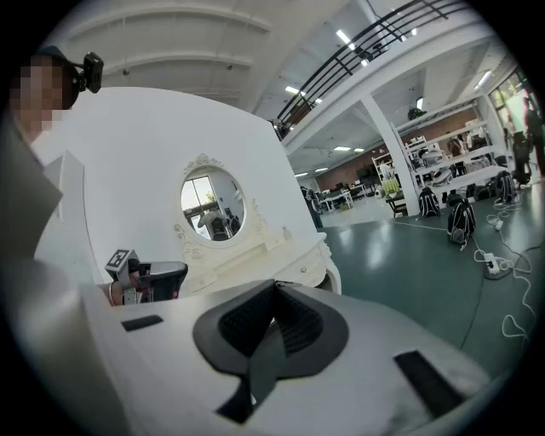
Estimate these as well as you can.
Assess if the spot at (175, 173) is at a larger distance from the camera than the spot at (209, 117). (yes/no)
No
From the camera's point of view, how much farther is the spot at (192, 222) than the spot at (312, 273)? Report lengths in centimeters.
Approximately 12.6 cm
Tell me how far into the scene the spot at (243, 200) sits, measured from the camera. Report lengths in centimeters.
Approximately 101.0 cm
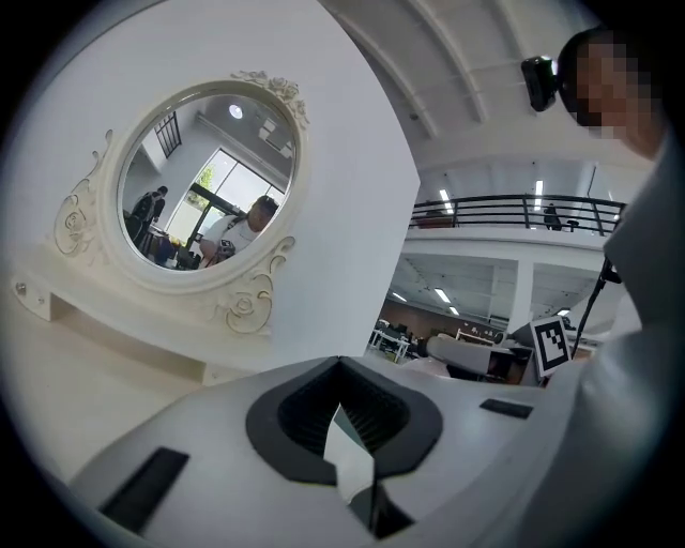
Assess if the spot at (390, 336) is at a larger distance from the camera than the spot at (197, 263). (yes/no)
Yes
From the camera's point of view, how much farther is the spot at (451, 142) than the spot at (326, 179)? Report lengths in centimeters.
Approximately 242.8 cm
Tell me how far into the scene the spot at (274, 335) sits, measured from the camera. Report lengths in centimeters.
Approximately 49.2 cm
